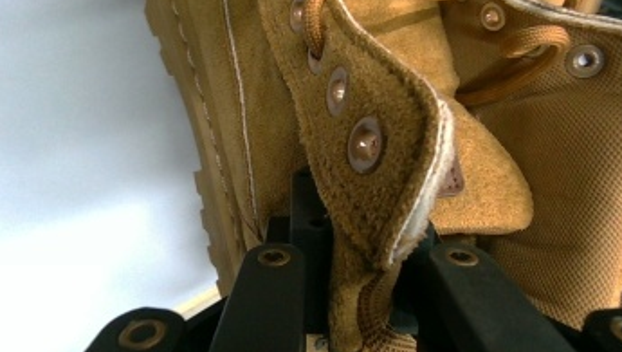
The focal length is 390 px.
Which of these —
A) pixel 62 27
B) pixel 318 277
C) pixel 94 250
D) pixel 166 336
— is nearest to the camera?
pixel 166 336

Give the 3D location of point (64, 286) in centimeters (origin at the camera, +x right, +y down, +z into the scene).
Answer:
(-13.8, 6.2, 21.7)

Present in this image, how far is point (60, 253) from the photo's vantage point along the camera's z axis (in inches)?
8.43

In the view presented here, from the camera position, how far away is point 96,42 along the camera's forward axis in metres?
0.212

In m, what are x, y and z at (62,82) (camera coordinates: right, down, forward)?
(-0.131, -0.050, 0.205)

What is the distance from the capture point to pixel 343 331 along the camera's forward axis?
8.1 centimetres

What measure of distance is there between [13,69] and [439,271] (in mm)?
223

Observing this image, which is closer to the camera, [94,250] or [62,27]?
[62,27]

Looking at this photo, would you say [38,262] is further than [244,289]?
Yes

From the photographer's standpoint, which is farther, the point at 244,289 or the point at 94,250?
the point at 94,250

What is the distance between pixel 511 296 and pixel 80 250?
227 millimetres

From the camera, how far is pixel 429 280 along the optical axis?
7.2 cm

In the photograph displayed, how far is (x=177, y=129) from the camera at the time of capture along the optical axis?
241 mm

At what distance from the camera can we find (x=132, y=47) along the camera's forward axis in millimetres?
222

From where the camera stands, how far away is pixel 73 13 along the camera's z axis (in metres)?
0.205

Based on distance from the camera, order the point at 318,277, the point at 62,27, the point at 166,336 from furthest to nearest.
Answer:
the point at 62,27 → the point at 318,277 → the point at 166,336

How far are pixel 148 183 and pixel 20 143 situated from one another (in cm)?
6.6

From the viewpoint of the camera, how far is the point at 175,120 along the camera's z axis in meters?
0.239

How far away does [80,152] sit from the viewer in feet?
0.701

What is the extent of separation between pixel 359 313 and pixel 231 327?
32mm

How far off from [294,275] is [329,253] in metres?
0.018

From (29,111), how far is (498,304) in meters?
0.228

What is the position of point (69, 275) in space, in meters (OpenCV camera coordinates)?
(-0.136, 0.056, 0.218)
